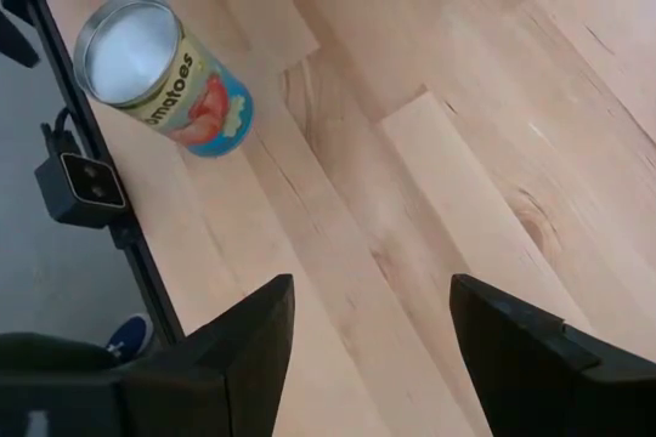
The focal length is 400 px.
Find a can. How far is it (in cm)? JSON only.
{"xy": [147, 71], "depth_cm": 21.4}
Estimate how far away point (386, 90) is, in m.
0.284
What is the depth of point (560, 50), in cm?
26.2
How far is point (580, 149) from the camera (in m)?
0.250
